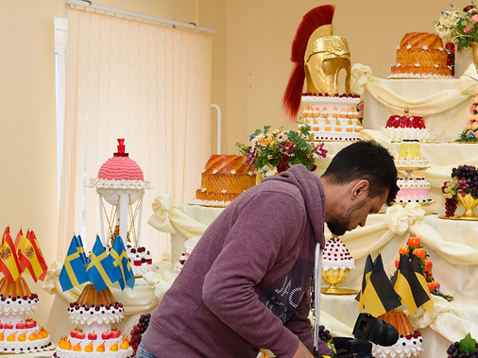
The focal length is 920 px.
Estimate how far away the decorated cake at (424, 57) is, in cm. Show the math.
Endpoints: (390, 69), (451, 69)
Physical size: about 33.7 cm
Size in pixels = 451 - 390 = 61 px
Distance from the camera = focal length * physical size / size in pixels = 920 * 33.7 / 61 = 508.3 cm
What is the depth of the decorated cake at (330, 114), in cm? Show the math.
Endpoints: (299, 120), (361, 120)
Physical size: about 32.7 cm
Size in pixels = 361 - 299 = 62 px
Distance from the camera = focal length * physical size / size in pixels = 920 * 32.7 / 62 = 485.2 cm
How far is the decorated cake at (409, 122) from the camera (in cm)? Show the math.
Endpoints: (383, 132), (433, 133)
Physical size: about 25.9 cm
Size in pixels = sqrt((433 - 383)^2 + (133 - 132)^2) = 50 px
Distance from the camera = focal length * physical size / size in pixels = 920 * 25.9 / 50 = 476.6 cm
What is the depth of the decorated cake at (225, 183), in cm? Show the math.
Endpoints: (201, 180), (255, 180)
Physical size: about 29.3 cm
Size in pixels = 255 - 201 = 54 px
Distance from the camera = focal length * physical size / size in pixels = 920 * 29.3 / 54 = 499.2 cm
